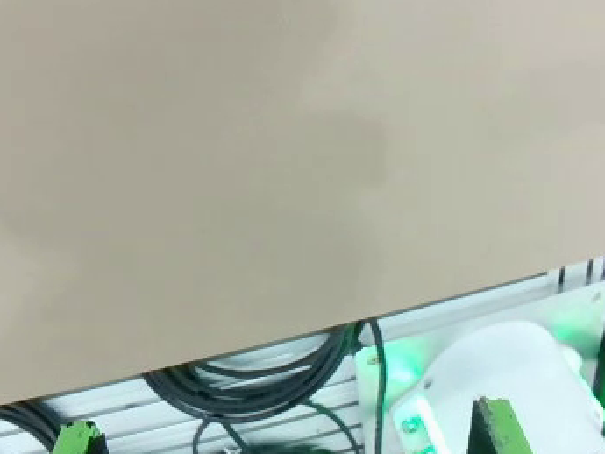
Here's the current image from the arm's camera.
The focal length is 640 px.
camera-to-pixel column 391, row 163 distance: 270 mm
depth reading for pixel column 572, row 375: 491 mm
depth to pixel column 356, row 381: 523 mm
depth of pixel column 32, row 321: 269 mm
